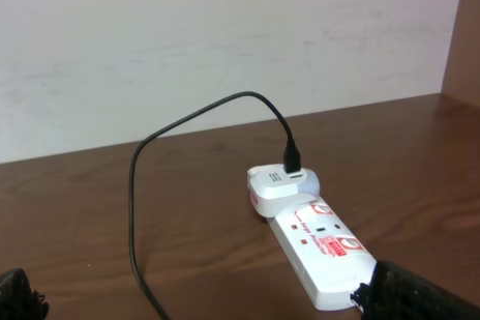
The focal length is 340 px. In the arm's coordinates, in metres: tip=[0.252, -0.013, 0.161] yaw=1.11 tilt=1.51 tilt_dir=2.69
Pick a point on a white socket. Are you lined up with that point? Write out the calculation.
White socket: at (319, 243)
Spot straight below the gripper: below the image
Gap right in the image ≈ 0.097 m
Gap up in the image ≈ 0.174 m
Image right, in the arm's axes = (cos(yaw), sin(yaw)) = (cos(1.11), sin(1.11)) = (0.445, 0.896)
Image up, in the arm's axes = (-sin(yaw), cos(yaw)) = (-0.896, 0.445)
Move = gap right × image right + gap up × image up = 0.097 × (0.445, 0.896) + 0.174 × (-0.896, 0.445) = (-0.113, 0.164) m
Goal = tip + move = (0.252, -0.013) + (-0.113, 0.164) = (0.139, 0.151) m
Distance to move = √((-0.113)² + 0.164²) = 0.199 m
Lined up (within 0.02 m)? 0.199 ≥ 0.02, so no
